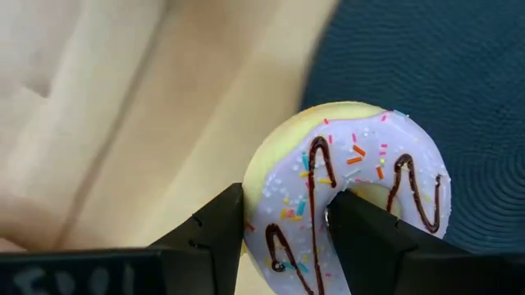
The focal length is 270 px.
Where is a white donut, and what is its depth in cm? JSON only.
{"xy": [349, 144], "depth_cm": 8.9}
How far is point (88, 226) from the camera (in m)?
0.191
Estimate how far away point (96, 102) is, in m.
0.159
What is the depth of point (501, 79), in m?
0.165
